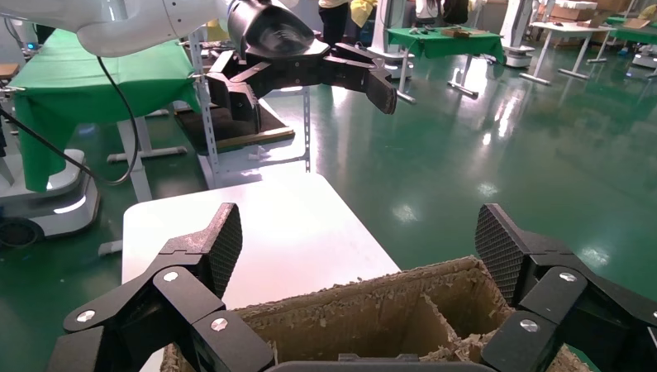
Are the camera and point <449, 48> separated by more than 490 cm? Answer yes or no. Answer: No
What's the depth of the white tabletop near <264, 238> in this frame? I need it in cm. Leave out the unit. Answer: 93.7
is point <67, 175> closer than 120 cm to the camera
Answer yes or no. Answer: No
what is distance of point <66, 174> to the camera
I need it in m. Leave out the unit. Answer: 1.747
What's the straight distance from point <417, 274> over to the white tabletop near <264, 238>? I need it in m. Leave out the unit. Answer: 0.554
